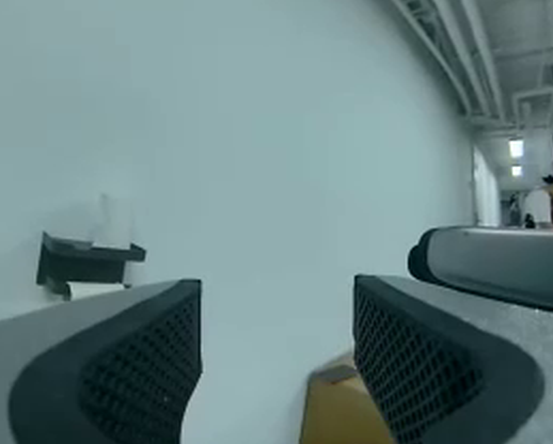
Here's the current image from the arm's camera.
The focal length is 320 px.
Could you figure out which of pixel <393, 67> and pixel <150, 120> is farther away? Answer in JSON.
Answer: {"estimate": "pixel <393, 67>"}
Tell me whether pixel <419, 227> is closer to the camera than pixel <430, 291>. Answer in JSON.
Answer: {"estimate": false}
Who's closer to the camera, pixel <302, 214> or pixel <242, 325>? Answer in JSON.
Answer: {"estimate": "pixel <242, 325>"}
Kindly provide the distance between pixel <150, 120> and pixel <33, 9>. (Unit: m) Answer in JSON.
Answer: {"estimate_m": 0.349}
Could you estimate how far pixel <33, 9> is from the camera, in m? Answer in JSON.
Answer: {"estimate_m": 0.446}
